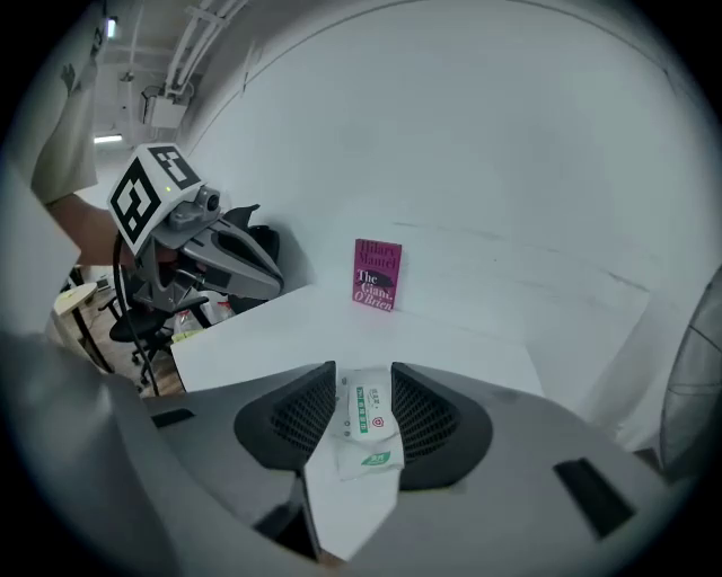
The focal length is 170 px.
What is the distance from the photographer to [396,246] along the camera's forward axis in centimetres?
52.4

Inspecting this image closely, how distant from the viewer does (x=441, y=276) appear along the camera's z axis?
1.665 ft

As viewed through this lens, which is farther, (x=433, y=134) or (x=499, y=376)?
(x=433, y=134)

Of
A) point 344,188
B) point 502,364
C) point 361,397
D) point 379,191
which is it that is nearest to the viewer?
point 361,397

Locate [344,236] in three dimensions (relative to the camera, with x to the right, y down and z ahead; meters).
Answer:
(-0.070, -0.187, 0.634)

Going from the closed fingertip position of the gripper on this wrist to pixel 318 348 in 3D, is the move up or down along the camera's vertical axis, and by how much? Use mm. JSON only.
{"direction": "down", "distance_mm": 114}

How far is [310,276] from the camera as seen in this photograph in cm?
78.8

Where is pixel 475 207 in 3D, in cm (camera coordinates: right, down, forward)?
(31.6, -21.6, 40.4)

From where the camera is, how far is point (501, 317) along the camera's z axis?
0.443 m

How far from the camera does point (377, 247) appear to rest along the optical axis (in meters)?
0.556

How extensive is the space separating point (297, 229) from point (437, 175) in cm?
61.9

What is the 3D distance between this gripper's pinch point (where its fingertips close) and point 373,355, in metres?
0.331

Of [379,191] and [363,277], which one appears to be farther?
[363,277]

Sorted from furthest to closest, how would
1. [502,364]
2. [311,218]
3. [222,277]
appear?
[311,218] > [502,364] > [222,277]

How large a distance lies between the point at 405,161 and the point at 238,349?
730 mm

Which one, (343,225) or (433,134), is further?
(343,225)

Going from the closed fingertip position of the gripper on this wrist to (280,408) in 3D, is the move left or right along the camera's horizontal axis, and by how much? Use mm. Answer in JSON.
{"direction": "left", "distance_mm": 26}

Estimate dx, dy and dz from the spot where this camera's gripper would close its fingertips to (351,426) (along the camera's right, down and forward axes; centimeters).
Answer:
(-1.0, 16.1, 10.6)

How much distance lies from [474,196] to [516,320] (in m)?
0.397

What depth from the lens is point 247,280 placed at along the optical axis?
0.143 meters

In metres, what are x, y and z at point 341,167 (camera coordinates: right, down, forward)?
(-0.080, -0.437, 0.556)

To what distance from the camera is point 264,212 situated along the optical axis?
83.9cm

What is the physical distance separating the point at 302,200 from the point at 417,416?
2.658ft

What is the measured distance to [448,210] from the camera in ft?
1.448

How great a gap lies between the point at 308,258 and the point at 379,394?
655 millimetres

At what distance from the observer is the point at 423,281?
0.540 metres

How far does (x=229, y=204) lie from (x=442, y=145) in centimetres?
141.2
